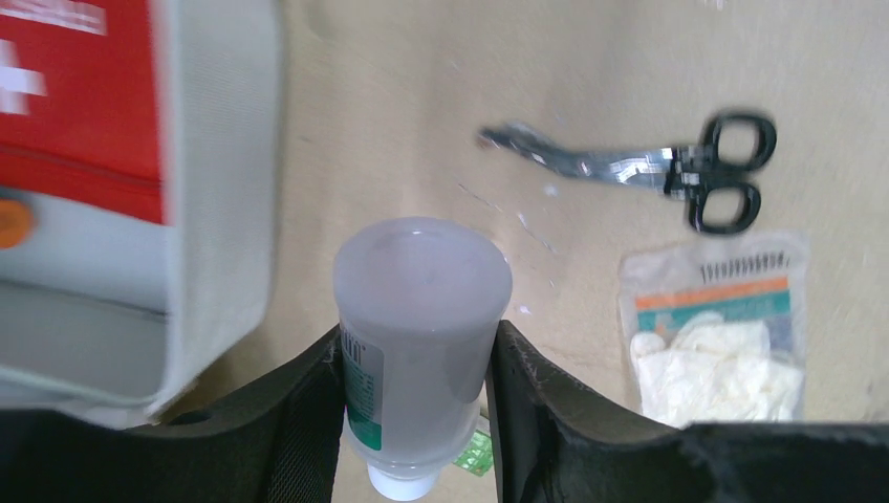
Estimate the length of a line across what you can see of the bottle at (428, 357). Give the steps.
Physical size ≈ 3.8 cm
Opposite edges: (344, 363), (488, 353)
Size in the image = √((488 - 344)² + (363 - 353)²) = 144 px
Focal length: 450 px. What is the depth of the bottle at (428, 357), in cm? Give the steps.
Depth = focal length × physical size / size in the image = 450 × 3.8 / 144 = 11.9 cm
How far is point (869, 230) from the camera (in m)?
0.23
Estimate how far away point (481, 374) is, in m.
0.13
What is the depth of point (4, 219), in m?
0.26
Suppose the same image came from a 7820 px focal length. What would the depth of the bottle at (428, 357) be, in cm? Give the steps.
Depth = focal length × physical size / size in the image = 7820 × 3.8 / 144 = 206.4 cm
